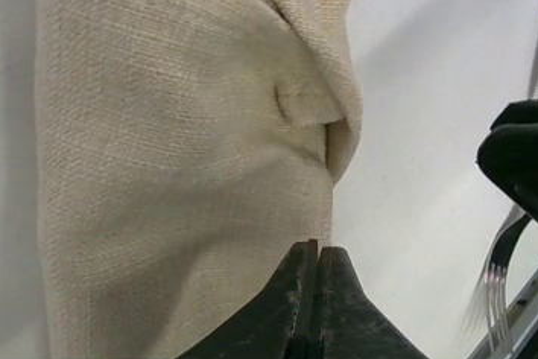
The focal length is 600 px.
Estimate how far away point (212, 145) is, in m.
0.14
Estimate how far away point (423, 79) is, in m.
0.23
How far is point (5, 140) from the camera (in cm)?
13.0
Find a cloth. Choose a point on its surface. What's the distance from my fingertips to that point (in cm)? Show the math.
Where the fingertips would meet: pixel (319, 254), depth ≈ 14.9 cm
Cloth: pixel (198, 105), depth ≈ 12.8 cm
Forward = object depth - fingertip depth = 12.8 - 14.9 = -2.1 cm
Right of the fingertips ≈ -2.5 cm
Down from the fingertips ≈ -3.4 cm
Total distance = sqrt(forward^2 + right^2 + down^2) = sqrt((-2.1)^2 + (-2.5)^2 + (-3.4)^2) = 4.7 cm
